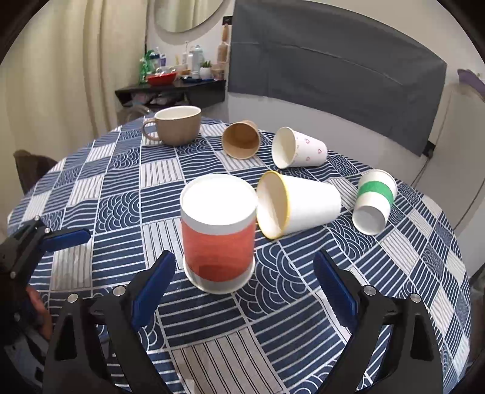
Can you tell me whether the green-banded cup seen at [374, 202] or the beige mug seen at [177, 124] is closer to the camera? The green-banded cup.
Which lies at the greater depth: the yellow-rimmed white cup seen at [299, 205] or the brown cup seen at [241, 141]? The brown cup.
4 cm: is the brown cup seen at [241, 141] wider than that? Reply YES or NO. YES.
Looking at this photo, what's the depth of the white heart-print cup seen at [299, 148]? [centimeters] About 28.7 cm.
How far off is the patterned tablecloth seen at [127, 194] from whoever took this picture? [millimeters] About 247 mm.
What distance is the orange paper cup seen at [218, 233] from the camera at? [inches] About 4.5 in.
